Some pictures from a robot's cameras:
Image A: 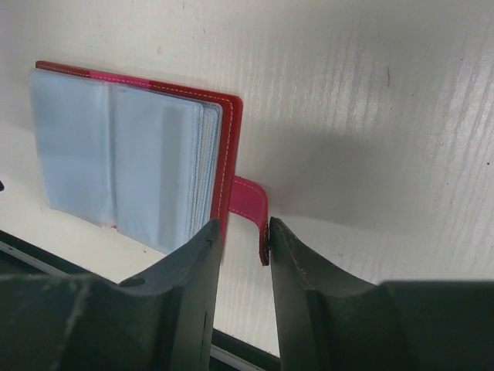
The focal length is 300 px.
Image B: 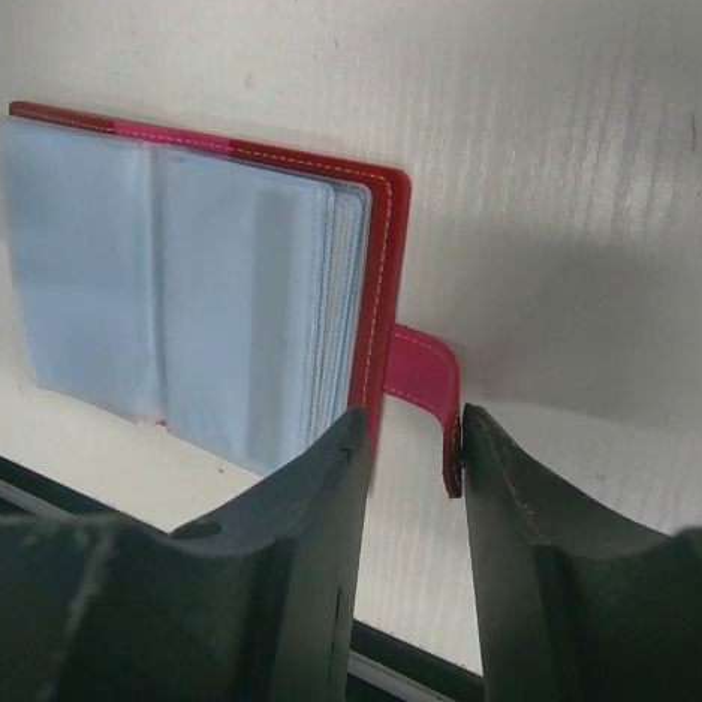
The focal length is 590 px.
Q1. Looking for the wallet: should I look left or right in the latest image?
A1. left

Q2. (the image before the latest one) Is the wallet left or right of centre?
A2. left

